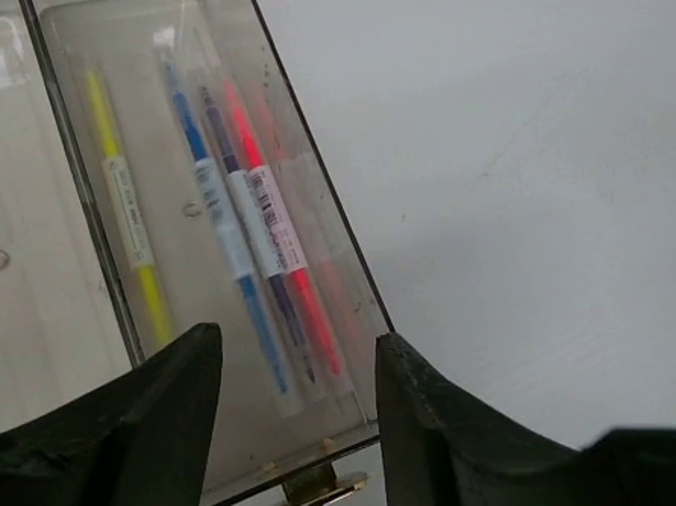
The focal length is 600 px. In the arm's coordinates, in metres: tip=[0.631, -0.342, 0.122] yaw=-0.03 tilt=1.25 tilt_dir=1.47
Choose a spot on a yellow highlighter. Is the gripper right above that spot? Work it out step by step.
Yellow highlighter: at (114, 164)
Spot straight below the gripper: (250, 400)
Gap right in the picture ≈ -0.062 m
Gap up in the picture ≈ 0.094 m
Picture right, in the arm's axes = (cos(yaw), sin(yaw)) = (cos(-0.03), sin(-0.03)) = (1.000, -0.030)
Picture up, in the arm's axes = (-sin(yaw), cos(yaw)) = (0.030, 1.000)
Move = gap right * picture right + gap up * picture up = -0.062 * (1.000, -0.030) + 0.094 * (0.030, 1.000) = (-0.059, 0.096) m
Goal = tip + move = (0.631, -0.342) + (-0.059, 0.096) = (0.572, -0.246) m
Distance to move = sqrt((-0.059)^2 + 0.096^2) = 0.113 m
Lined up (within 0.02 m)? 0.113 >= 0.02, so no
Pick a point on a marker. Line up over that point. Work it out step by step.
Marker: at (266, 188)
Spot straight below the gripper: (250, 400)
Gap right in the picture ≈ 0.001 m
Gap up in the picture ≈ 0.089 m
Picture right, in the arm's axes = (cos(yaw), sin(yaw)) = (cos(-0.03), sin(-0.03)) = (1.000, -0.030)
Picture up, in the arm's axes = (-sin(yaw), cos(yaw)) = (0.030, 1.000)
Move = gap right * picture right + gap up * picture up = 0.001 * (1.000, -0.030) + 0.089 * (0.030, 1.000) = (0.004, 0.089) m
Goal = tip + move = (0.631, -0.342) + (0.004, 0.089) = (0.635, -0.253) m
Distance to move = sqrt(0.004^2 + 0.089^2) = 0.089 m
Lined up before the move (within 0.02 m)? 0.089 >= 0.02, so no
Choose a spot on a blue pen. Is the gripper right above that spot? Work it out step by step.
Blue pen: at (269, 256)
Spot straight below the gripper: (250, 400)
Gap right in the picture ≈ 0.004 m
Gap up in the picture ≈ 0.058 m
Picture right, in the arm's axes = (cos(yaw), sin(yaw)) = (cos(-0.03), sin(-0.03)) = (1.000, -0.030)
Picture up, in the arm's axes = (-sin(yaw), cos(yaw)) = (0.030, 1.000)
Move = gap right * picture right + gap up * picture up = 0.004 * (1.000, -0.030) + 0.058 * (0.030, 1.000) = (0.006, 0.058) m
Goal = tip + move = (0.631, -0.342) + (0.006, 0.058) = (0.637, -0.284) m
Distance to move = sqrt(0.006^2 + 0.058^2) = 0.058 m
Lined up (within 0.02 m)? 0.058 >= 0.02, so no
